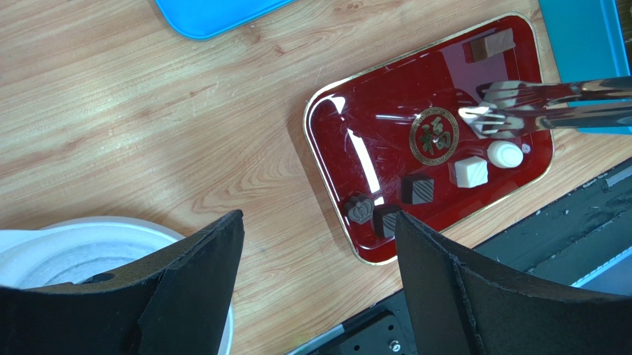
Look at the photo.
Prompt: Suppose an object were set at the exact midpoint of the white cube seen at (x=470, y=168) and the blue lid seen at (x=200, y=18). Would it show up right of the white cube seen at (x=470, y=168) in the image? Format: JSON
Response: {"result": "no"}

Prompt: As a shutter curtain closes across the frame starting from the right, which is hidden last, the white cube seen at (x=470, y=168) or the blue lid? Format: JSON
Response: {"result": "the blue lid"}

